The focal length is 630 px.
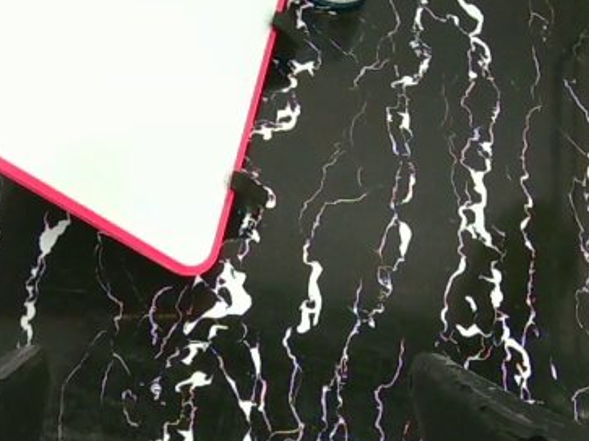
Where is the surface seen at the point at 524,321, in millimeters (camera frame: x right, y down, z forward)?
(157, 70, 441)

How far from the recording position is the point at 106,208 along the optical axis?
34.0cm

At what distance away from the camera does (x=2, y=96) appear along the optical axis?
30.9cm

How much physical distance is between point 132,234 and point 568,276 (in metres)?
0.309

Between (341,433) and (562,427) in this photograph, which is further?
(341,433)

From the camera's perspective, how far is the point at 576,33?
582 millimetres

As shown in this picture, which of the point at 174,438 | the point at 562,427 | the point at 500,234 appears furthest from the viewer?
the point at 500,234

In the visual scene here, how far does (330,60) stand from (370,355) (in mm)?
242

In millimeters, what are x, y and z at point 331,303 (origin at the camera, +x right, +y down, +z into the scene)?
(24, 56, 422)

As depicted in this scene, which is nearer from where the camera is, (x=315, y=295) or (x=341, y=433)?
(x=341, y=433)

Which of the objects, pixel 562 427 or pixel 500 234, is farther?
pixel 500 234

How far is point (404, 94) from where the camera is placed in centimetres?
51.8

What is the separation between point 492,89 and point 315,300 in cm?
24.2

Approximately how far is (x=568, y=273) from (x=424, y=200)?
0.375 feet

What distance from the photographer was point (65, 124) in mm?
333

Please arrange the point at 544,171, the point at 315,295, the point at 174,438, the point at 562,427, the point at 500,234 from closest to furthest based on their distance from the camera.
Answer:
the point at 562,427 → the point at 174,438 → the point at 315,295 → the point at 500,234 → the point at 544,171

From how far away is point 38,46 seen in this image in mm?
332

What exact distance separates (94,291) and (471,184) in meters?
0.284

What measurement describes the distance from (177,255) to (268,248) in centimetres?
8.0

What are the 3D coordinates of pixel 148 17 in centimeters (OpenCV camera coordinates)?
(-9.0, -12.5, 39.7)

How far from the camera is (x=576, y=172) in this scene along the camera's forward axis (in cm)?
51.0

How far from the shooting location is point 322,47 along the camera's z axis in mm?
526

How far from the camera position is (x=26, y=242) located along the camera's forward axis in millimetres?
404
